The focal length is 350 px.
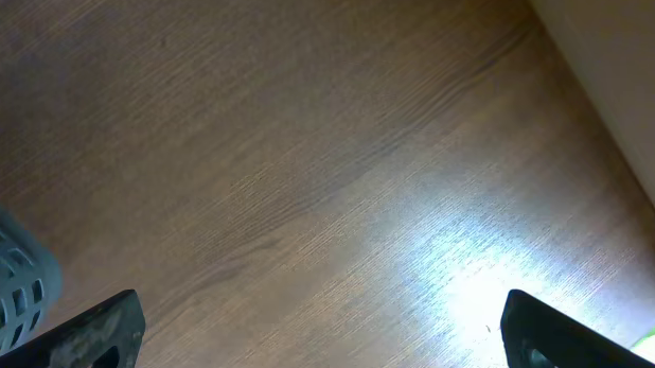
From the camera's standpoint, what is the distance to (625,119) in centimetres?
36.4

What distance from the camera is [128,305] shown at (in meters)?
0.08

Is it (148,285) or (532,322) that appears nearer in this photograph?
(532,322)

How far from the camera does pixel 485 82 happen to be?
0.37 metres

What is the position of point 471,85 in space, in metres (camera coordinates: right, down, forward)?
(0.155, -0.106, 0.369)

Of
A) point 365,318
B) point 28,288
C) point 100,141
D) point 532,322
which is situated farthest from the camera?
point 365,318

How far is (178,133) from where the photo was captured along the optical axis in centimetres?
32.8

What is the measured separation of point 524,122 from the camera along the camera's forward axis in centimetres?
38.0

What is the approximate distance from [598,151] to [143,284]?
20.30 inches

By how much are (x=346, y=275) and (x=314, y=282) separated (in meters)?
0.03

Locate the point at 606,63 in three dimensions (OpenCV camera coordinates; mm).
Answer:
(281, -121, 342)

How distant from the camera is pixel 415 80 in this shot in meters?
0.36

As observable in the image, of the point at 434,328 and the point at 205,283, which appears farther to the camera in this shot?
the point at 434,328

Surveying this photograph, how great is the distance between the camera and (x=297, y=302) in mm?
355

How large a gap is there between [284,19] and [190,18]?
0.09 metres

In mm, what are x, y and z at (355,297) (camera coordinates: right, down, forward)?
(30, 120, 364)

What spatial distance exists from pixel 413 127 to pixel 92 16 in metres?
0.33

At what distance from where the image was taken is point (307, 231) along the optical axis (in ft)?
1.16

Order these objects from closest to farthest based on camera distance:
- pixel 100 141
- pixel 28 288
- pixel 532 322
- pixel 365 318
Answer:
1. pixel 532 322
2. pixel 28 288
3. pixel 100 141
4. pixel 365 318

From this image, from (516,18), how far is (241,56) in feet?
0.98

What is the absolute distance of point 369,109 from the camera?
0.35 metres

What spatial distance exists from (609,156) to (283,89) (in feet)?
1.26

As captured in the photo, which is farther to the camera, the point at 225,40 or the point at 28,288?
the point at 225,40
